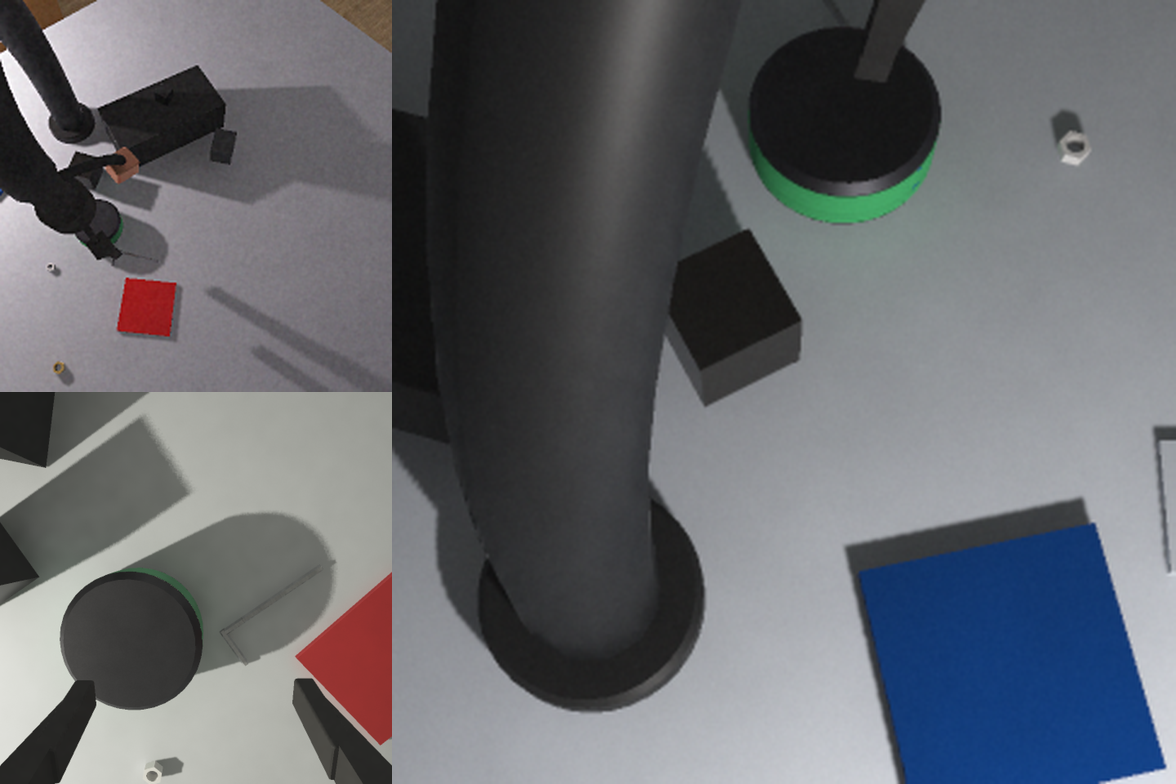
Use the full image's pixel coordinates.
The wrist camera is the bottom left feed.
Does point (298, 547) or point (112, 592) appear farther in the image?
point (298, 547)

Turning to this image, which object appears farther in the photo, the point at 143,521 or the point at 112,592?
the point at 143,521

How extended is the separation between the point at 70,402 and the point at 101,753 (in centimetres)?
24.0

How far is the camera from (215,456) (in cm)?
19.9

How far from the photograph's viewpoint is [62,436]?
201mm

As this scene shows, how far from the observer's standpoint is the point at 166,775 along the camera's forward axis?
0.766 ft

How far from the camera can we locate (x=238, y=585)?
21.1cm

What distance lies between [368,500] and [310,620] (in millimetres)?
85

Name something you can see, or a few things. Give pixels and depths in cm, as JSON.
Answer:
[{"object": "tile", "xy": [386, 656], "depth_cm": 21.0}, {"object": "can", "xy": [133, 638], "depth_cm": 18.2}, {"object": "nut", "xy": [153, 777], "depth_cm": 23.1}]

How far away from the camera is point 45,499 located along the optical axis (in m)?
0.207

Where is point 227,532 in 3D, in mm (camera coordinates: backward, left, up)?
(-206, -21, 37)

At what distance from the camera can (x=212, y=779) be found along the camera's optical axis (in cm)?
23.3

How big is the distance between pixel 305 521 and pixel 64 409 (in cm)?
16.7

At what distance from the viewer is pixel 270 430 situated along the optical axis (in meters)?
0.196

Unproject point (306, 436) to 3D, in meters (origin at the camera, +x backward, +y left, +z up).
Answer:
(-0.195, -0.069, 0.094)

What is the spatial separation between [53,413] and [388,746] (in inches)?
12.53

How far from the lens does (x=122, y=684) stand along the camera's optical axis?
0.187 metres
